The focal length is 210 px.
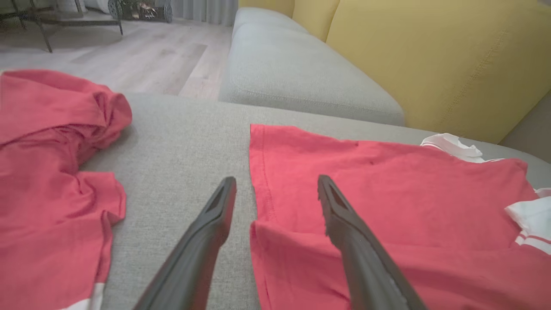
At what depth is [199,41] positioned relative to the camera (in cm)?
213.5

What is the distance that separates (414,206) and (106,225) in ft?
0.94

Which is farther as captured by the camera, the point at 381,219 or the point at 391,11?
the point at 391,11

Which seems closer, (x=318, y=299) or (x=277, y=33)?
(x=318, y=299)

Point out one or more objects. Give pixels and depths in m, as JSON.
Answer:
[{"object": "cloth", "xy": [387, 207], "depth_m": 0.219}]

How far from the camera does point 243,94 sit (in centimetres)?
53.8

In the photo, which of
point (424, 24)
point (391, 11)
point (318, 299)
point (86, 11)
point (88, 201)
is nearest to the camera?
point (318, 299)

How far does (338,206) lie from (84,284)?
0.16m

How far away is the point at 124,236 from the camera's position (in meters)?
0.16

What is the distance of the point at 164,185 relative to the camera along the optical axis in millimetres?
202

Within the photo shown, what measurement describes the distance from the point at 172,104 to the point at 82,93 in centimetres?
13.8

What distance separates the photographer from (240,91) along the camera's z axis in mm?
542

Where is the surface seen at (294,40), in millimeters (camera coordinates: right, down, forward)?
(89, -589, 991)

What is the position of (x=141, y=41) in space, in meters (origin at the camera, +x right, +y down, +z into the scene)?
(-1.160, -1.063, 1.773)

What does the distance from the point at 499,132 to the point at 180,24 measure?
10.704 feet

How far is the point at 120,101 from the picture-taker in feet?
0.76

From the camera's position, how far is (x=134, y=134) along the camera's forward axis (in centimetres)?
25.6

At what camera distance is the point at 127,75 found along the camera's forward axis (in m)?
1.22
